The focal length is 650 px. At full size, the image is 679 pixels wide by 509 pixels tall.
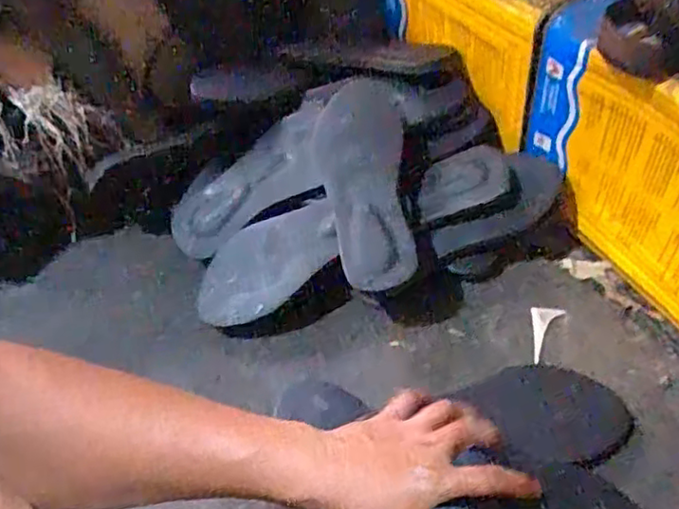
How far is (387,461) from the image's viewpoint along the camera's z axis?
0.44 metres

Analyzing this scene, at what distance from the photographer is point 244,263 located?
680 mm

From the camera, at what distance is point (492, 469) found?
0.47 metres

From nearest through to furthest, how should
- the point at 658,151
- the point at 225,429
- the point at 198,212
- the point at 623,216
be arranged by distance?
the point at 225,429
the point at 658,151
the point at 623,216
the point at 198,212

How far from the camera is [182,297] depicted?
68.7 cm

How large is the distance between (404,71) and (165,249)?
326mm

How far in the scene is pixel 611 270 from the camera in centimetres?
66.3

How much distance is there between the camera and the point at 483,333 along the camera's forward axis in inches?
25.71

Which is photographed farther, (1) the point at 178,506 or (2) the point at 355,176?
(2) the point at 355,176

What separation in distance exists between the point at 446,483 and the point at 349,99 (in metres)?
0.41

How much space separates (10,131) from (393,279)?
16.79 inches

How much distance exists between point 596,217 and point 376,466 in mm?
371

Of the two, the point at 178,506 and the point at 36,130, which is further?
the point at 36,130

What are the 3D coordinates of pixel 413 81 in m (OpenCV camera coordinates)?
(0.081, -0.187, 0.703)

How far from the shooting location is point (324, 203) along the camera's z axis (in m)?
0.67

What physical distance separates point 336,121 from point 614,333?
351 mm

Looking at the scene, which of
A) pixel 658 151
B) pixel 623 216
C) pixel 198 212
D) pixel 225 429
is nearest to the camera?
pixel 225 429

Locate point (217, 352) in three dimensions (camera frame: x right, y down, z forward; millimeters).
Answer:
(-124, 99, 659)

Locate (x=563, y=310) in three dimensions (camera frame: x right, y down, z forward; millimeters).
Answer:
(222, 55, 638)

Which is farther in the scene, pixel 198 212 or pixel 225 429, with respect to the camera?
pixel 198 212

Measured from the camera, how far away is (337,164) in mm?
669

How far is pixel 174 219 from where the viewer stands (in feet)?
2.37

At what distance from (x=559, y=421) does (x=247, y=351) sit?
306mm
